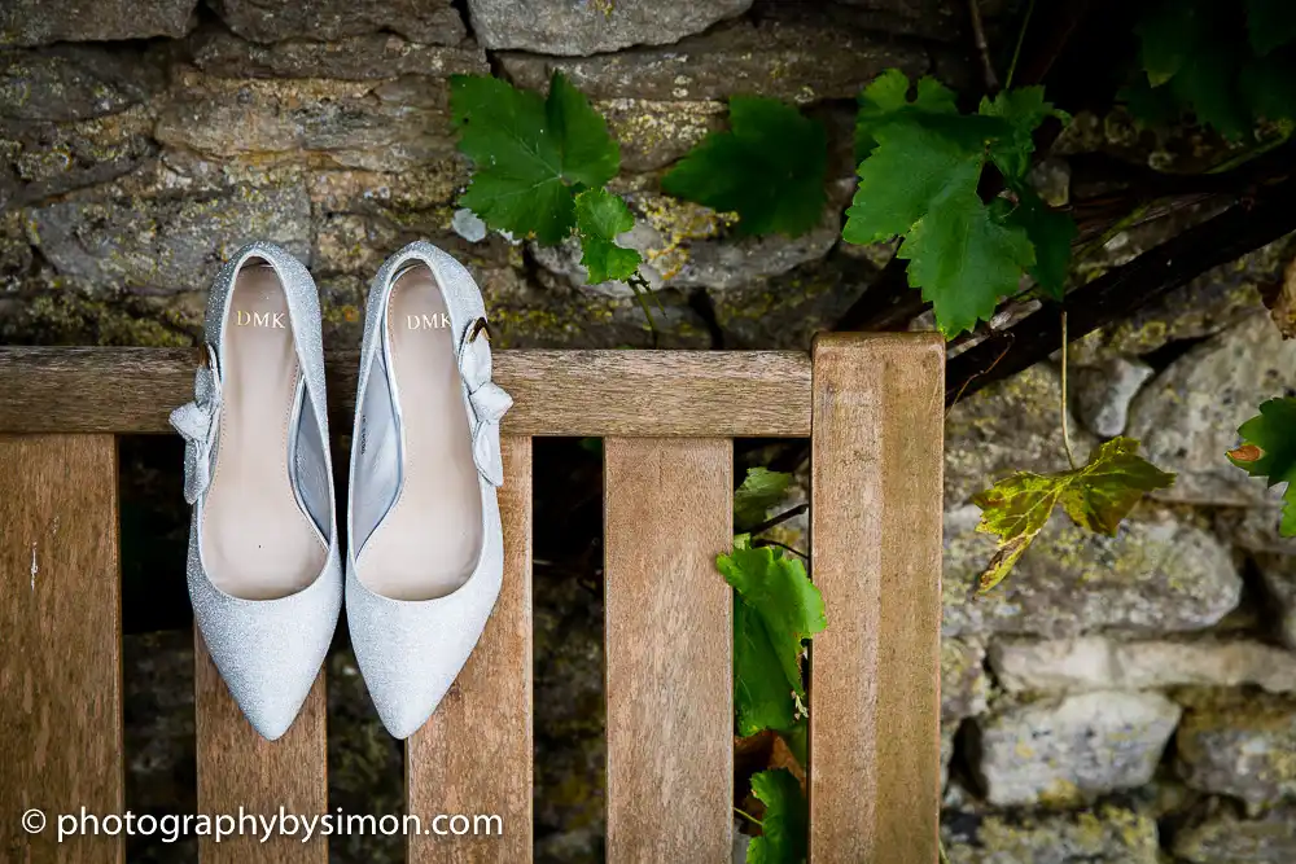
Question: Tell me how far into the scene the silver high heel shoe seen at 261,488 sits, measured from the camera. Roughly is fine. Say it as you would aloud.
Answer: Seventy-one centimetres

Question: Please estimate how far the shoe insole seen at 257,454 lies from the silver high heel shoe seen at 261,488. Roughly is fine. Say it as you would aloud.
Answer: Two centimetres

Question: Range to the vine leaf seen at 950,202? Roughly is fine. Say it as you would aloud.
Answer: Sixty-two centimetres

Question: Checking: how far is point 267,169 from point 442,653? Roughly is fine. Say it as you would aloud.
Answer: Twenty-eight centimetres

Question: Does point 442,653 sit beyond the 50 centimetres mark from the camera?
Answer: Yes

